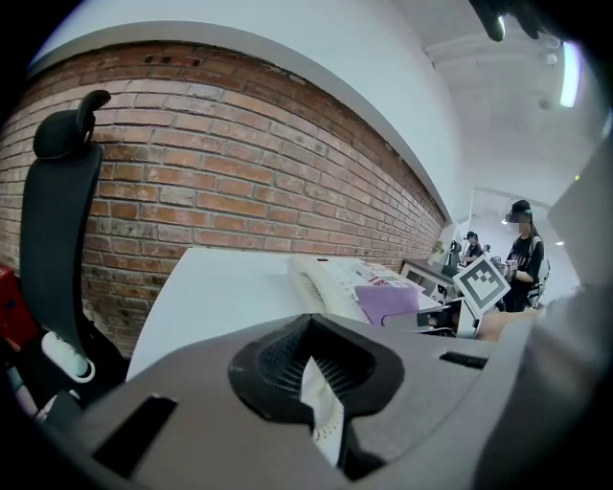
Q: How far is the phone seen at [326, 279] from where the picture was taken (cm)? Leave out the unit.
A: 26.4
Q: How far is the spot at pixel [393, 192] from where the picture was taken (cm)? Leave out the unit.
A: 84.8
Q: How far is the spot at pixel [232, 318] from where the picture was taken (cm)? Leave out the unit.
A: 20.9
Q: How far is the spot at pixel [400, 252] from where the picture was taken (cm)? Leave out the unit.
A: 115.8
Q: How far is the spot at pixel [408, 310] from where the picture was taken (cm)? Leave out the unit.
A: 19.4
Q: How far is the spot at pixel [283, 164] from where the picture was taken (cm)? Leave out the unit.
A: 47.8
